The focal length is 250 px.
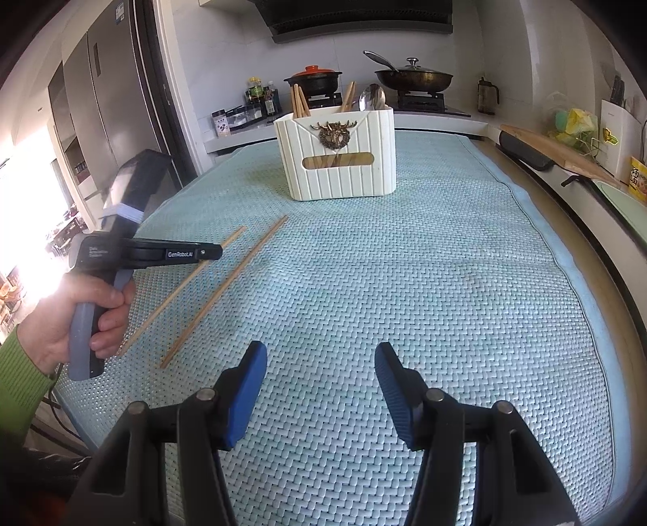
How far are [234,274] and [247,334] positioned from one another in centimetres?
8.3

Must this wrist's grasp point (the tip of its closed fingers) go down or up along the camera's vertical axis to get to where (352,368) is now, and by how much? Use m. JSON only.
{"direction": "down", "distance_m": 0.023}

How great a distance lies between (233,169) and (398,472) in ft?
2.20

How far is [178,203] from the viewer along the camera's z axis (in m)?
0.47

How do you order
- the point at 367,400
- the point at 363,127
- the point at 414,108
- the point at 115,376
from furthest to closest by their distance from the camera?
the point at 414,108 → the point at 363,127 → the point at 115,376 → the point at 367,400

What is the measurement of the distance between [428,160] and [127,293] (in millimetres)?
532

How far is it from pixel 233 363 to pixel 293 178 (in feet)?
0.85

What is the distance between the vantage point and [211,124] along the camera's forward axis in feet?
2.67

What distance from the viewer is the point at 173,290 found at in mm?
255

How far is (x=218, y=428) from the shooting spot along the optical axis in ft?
0.20

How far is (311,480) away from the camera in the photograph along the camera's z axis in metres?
0.11

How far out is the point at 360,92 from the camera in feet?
3.26

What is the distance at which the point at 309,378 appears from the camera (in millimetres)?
160

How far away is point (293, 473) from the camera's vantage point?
11.2 centimetres

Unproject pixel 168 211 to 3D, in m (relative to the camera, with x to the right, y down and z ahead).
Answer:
(-0.332, -0.152, 0.459)

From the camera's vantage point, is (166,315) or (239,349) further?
(166,315)

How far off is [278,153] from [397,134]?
0.34 meters

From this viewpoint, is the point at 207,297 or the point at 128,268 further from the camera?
the point at 207,297

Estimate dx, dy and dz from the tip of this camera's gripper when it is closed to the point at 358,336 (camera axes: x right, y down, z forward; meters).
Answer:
(0.028, 0.005, 0.050)

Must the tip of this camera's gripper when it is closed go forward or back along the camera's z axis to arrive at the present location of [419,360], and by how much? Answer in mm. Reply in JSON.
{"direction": "forward", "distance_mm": 26}

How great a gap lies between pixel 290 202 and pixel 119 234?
0.851 feet

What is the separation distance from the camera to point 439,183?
34.0 centimetres

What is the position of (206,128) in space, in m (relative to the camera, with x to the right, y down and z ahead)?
(-0.456, -0.611, 0.794)

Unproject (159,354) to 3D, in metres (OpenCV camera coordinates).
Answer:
(-0.147, 0.069, 0.188)

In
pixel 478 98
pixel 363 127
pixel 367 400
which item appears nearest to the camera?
pixel 367 400

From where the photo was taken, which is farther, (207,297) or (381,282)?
(207,297)

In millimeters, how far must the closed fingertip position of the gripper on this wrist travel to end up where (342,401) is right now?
45
